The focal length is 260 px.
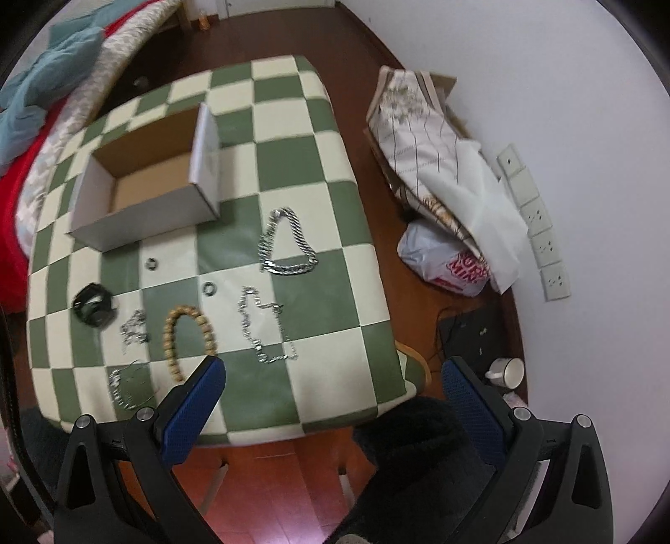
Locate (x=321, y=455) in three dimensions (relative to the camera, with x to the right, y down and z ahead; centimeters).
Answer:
(-3.3, 47.8, 60.5)

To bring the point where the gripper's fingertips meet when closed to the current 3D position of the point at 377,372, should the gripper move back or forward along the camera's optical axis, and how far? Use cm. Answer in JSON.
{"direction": "forward", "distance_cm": 11.1}

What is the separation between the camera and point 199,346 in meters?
0.227

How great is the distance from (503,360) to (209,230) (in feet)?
2.622

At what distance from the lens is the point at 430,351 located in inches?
27.45

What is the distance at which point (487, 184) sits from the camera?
48.7 centimetres

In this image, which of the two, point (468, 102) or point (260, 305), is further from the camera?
point (468, 102)

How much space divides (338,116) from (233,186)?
0.817 m

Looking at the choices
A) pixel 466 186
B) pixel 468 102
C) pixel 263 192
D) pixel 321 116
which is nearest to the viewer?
pixel 263 192

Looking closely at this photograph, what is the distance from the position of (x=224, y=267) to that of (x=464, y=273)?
0.542 metres

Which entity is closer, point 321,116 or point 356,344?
point 356,344

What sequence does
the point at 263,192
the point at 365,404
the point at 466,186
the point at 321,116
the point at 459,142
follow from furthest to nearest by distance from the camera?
the point at 459,142
the point at 466,186
the point at 321,116
the point at 263,192
the point at 365,404

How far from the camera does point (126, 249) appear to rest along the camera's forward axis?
0.237 meters

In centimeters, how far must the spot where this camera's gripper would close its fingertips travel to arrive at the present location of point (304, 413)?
13.3

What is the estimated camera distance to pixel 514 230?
484 millimetres

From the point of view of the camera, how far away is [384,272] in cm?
73.3

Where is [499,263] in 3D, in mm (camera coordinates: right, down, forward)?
(385, -49, 509)

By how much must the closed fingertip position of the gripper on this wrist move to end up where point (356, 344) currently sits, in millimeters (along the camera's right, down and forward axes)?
(22, 21, 115)

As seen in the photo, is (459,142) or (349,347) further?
(459,142)

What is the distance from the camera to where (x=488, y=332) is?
0.700m

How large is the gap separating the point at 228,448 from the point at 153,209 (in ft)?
2.204

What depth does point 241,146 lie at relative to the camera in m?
0.277

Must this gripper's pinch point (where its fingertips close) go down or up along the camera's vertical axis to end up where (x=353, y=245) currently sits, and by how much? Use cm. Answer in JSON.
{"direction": "up", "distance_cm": 7.7}

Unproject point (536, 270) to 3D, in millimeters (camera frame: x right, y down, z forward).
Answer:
(570, -39, 559)

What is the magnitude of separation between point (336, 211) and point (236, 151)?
5.97 inches

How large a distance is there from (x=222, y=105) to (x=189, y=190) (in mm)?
215

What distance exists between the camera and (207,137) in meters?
0.214
